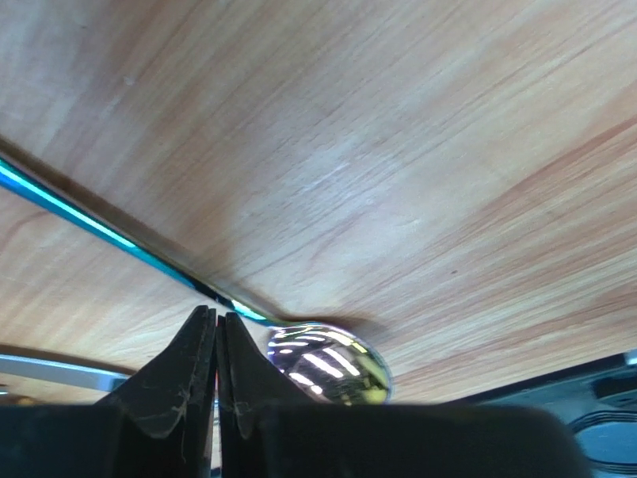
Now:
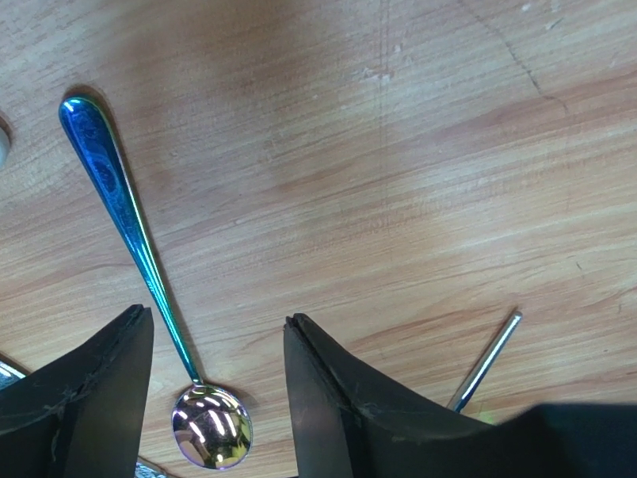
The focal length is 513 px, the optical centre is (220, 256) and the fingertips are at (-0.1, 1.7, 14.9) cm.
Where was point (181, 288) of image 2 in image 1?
[146, 218]
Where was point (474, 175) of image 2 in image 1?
out of view
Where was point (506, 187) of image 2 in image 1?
out of view
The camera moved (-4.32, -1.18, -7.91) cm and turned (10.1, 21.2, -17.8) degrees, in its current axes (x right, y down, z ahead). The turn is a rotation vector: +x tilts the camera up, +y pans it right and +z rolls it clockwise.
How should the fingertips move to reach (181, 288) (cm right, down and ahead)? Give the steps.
In image 1: (146, 218)
Lens distortion: small
With the camera's turn undone = (146, 218) rotated by (-10.1, -21.2, 17.8) degrees = (-63, 253)
Disparity in x = -63 - 181 = -244 px
Pixels from centre = -63 - 220 = -283 px
Depth = (focal length * move right - pixels from centre * move ahead) / disparity = (513 * (-4.32) - (-283) * (-7.91)) / (-244) = (-2216.16 - 2238.53) / (-244) = -4454.69 / (-244) = 18.3 cm
Right of the camera = (x - centre x) * depth / focal length = (181 - 220) * 18.3 / 513 = -1.4 cm
Down from the camera = (y - centre y) * depth / focal length = (288 - 256) * 18.3 / 513 = 1.1 cm
From the fingertips = (right, down, depth) - fingertips = (-1.4, 1.1, 18.3) - (-0.1, 1.7, 14.9) = (-1.3, -0.6, 3.4) cm
Would closing now pinch that exact spot? no
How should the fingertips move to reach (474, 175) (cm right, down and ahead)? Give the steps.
In image 1: out of view, so can't triangulate
Estimated depth ≈ 14.5 cm
Right of the camera = (x - centre x) * depth / focal length = (474 - 220) * 14.5 / 513 = 7.2 cm
Down from the camera = (y - centre y) * depth / focal length = (175 - 256) * 14.5 / 513 = -2.3 cm
From the fingertips = (right, down, depth) - fingertips = (7.2, -2.3, 14.5) - (-0.1, 1.7, 14.9) = (7.3, -4.0, -0.4) cm
Would closing now pinch that exact spot? no
